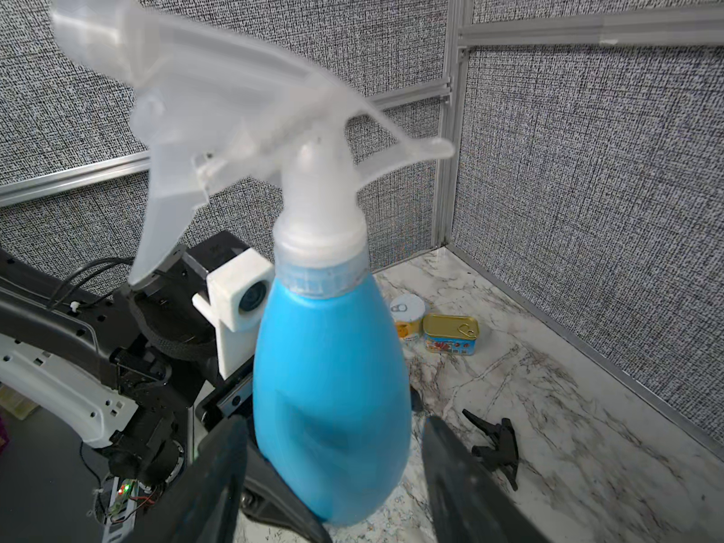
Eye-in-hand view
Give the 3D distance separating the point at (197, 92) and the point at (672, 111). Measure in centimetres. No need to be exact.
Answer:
About 59 centimetres, straight-line.
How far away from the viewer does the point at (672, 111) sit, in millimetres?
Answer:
I'd say 427 millimetres.
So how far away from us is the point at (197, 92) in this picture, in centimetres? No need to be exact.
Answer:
The camera is 7 centimetres from the point at (197, 92).
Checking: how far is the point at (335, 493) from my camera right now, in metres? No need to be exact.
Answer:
Its depth is about 0.13 metres.
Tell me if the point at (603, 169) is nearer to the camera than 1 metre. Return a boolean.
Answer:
true
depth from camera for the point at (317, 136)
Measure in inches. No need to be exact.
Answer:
I'd estimate 3 inches.
